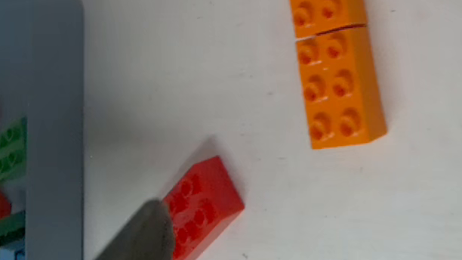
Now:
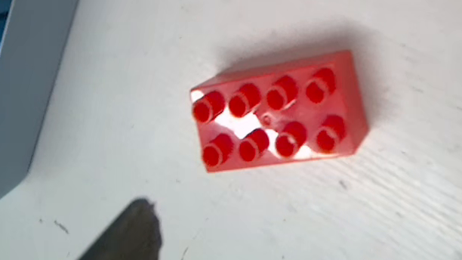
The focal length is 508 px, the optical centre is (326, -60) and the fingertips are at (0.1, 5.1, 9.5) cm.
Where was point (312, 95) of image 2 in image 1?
[194, 189]
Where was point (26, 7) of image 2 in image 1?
[37, 221]
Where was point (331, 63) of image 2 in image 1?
[195, 165]
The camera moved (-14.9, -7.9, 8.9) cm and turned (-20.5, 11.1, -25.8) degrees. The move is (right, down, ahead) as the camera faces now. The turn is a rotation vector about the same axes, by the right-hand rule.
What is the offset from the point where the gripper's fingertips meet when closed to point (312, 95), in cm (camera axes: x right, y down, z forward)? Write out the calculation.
Same point in image 1: (194, 189)
Lens distortion: small
Without the rotation = (194, 189) rotated by (20.5, -11.1, 25.8) degrees = (42, -95)
Shift in x = 42 - 312 = -270 px
Pixels from centre = 42 - 326 = -284 px
Depth = (focal length × move right - pixels from centre × move ahead) / shift = (508 × (-14.9) - (-284) × 8.9) / (-270) = (-7569.2 - (-2527.6)) / (-270) = -5041.6 / (-270) = 18.7 cm
Right of the camera ≈ -0.5 cm
Down from the camera ≈ 5.3 cm
Offset = (right, down, depth) - fingertips = (-0.5, 5.3, 18.7) - (0.1, 5.1, 9.5) = (-0.6, 0.2, 9.2) cm
Between the fingers? no
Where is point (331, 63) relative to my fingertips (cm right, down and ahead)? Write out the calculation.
Same point in image 1: (195, 165)
Lens distortion: small
Without the rotation = (195, 165) rotated by (20.5, -11.1, 25.8) degrees = (50, -115)
Shift in x = 50 - 331 = -281 px
Pixels from centre = 50 - 326 = -276 px
Depth = (focal length × move right - pixels from centre × move ahead) / shift = (508 × (-14.9) - (-276) × 8.9) / (-281) = (-7569.2 - (-2456.4)) / (-281) = -5112.8 / (-281) = 18.2 cm
Right of the camera ≈ 0.2 cm
Down from the camera ≈ 4.1 cm
Offset = (right, down, depth) - fingertips = (0.2, 4.1, 18.2) - (0.1, 5.1, 9.5) = (0.1, -1.0, 8.7) cm
Between the fingers? no
